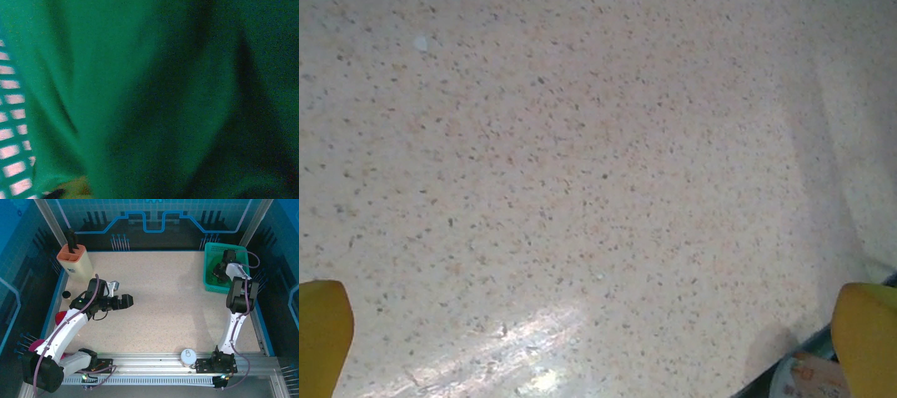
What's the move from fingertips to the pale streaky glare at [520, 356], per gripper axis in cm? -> left 3.8 cm, down 16.1 cm, forward 11.4 cm
